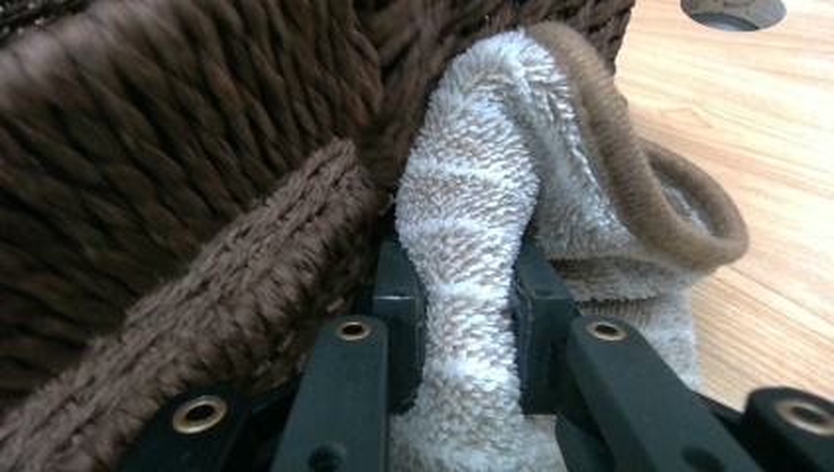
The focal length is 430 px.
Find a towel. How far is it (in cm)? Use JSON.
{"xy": [532, 162], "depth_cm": 8.5}
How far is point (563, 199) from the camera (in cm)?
8.7
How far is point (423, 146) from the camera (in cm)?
8.6
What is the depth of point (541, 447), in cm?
7.9
